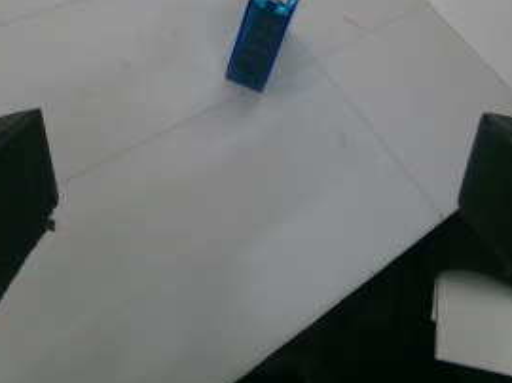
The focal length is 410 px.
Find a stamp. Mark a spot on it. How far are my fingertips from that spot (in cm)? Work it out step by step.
Where the fingertips would meet: pixel (247, 145), depth ≈ 10.8 cm
Stamp: pixel (268, 16), depth ≈ 17.1 cm
Forward = object depth - fingertip depth = 17.1 - 10.8 = 6.3 cm
Right of the fingertips ≈ 1.1 cm
Down from the fingertips ≈ -5.7 cm
Straight-line distance = sqrt(forward^2 + right^2 + down^2) = sqrt(6.3^2 + 1.1^2 + (-5.7)^2) = 8.6 cm
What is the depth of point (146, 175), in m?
0.184
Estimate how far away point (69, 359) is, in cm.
14.9
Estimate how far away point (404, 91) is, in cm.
23.1
